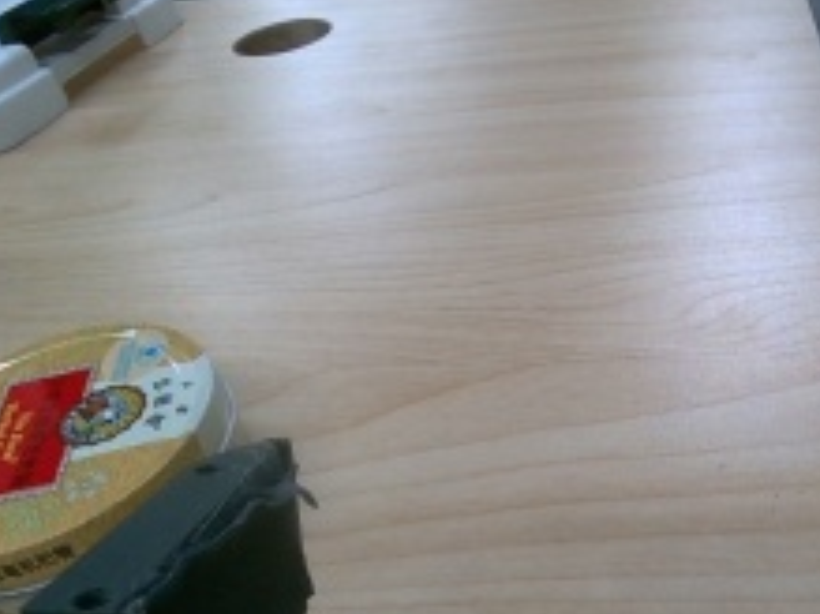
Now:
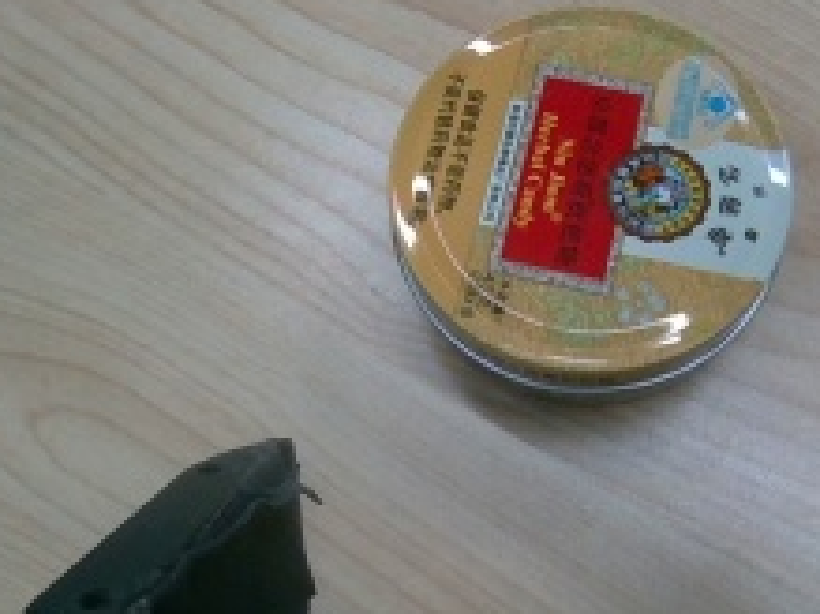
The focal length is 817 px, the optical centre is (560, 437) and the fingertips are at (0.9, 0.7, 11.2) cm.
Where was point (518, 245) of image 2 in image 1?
out of view
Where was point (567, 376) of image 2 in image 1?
[17, 556]
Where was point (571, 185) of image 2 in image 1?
[27, 437]
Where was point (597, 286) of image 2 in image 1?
[47, 488]
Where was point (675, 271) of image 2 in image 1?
[117, 453]
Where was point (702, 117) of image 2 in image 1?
[138, 362]
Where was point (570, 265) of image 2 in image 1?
[23, 484]
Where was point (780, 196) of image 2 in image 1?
[204, 379]
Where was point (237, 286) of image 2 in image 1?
out of view
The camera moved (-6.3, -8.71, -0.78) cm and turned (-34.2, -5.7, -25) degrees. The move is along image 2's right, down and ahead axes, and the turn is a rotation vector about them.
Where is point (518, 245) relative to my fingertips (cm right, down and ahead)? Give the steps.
In image 1: out of view, so can't triangulate
Depth by eye ~ 13.5 cm
Right of the camera = (x - centre x) * depth / focal length = (518 - 560) * 13.5 / 817 = -0.7 cm
Down from the camera = (y - centre y) * depth / focal length = (245 - 437) * 13.5 / 817 = -3.2 cm
From the fingertips = (right, down, depth) - fingertips = (-0.7, -3.2, 13.5) - (0.9, 0.7, 11.2) = (-1.6, -3.9, 2.3) cm
Between the fingers? no
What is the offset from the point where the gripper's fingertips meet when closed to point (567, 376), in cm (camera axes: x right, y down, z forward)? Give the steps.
In image 1: (17, 556)
Lens distortion: small
With the camera's turn undone = (17, 556) rotated by (34.2, 5.7, 25) degrees = (154, -207)
Shift in y = -207 - 376 = -583 px
Pixels from centre = -207 - 437 = -644 px
Depth = (focal length * move down - pixels from centre * move ahead) / shift = (817 * (-8.71) - (-644) * (-0.78)) / (-583) = (-7116.07 - 502.32) / (-583) = -7618.39 / (-583) = 13.1 cm
Right of the camera = (x - centre x) * depth / focal length = (567 - 560) * 13.1 / 817 = 0.1 cm
Down from the camera = (y - centre y) * depth / focal length = (376 - 437) * 13.1 / 817 = -1.0 cm
From the fingertips = (right, down, depth) - fingertips = (0.1, -1.0, 13.1) - (0.9, 0.7, 11.2) = (-0.8, -1.7, 1.9) cm
Between the fingers? no
